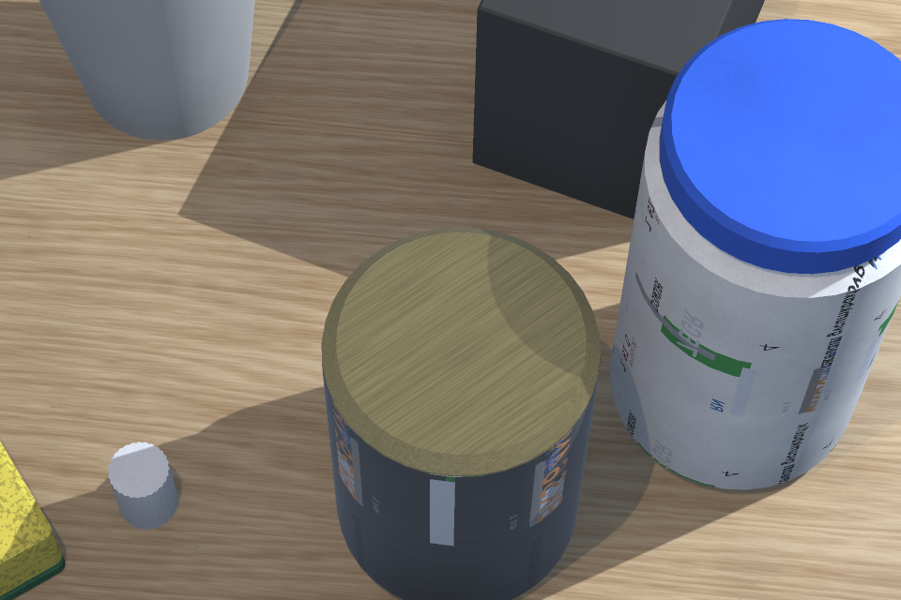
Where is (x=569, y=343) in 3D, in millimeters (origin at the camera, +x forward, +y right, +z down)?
(553, 31, 11)

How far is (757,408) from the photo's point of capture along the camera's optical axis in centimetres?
59.5

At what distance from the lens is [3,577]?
0.617 metres

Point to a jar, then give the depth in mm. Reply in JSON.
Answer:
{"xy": [761, 253], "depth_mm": 528}

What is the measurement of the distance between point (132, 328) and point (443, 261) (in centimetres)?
15.3

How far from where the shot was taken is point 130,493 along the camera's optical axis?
62.4 cm

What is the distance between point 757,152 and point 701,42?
0.325 ft

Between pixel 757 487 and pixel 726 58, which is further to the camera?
pixel 757 487

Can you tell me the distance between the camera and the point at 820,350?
566 millimetres

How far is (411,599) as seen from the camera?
24.66 inches

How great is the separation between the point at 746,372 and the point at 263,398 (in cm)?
16.7

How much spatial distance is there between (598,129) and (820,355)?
0.127 metres

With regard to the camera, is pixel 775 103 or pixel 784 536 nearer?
pixel 775 103

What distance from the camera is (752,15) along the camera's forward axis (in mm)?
714

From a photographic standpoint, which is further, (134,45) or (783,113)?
(134,45)

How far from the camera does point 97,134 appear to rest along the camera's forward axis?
714mm

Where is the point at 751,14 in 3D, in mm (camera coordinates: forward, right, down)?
(710, 102, -97)

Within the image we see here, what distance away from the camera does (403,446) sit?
21.24 inches
